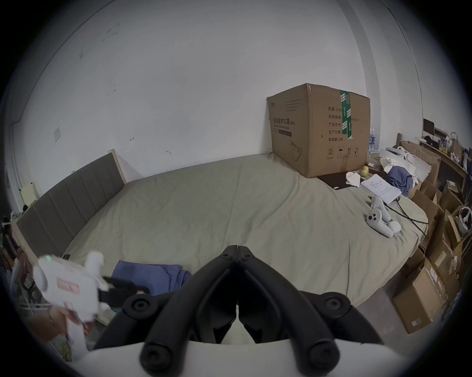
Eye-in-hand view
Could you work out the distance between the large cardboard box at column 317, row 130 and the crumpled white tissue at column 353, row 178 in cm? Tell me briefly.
About 33.1 centimeters apart.
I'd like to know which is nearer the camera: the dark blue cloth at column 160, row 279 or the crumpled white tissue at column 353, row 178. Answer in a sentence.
I'd say the dark blue cloth.
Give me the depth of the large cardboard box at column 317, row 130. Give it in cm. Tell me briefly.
About 57.5 centimeters.
